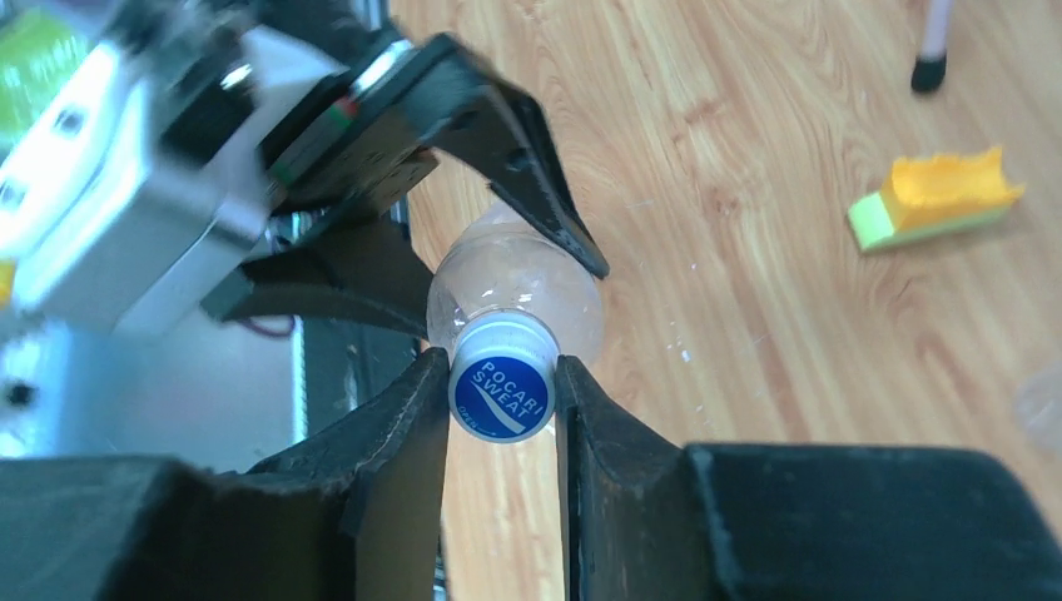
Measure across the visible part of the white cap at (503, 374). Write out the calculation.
Real span ≈ 3.5 cm
Endpoints: (498, 441), (509, 311)
Apparent span = sqrt((509 - 498)^2 + (441 - 311)^2) = 130 px
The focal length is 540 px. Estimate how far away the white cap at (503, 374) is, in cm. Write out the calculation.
Depth = focal length * real span / apparent span = 540 * 3.5 / 130 = 14.5 cm
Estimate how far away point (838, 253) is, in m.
0.377
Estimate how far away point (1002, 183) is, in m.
0.321
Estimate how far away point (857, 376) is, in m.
0.349
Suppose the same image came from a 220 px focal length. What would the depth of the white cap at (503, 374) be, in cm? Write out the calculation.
Depth = focal length * real span / apparent span = 220 * 3.5 / 130 = 5.9 cm
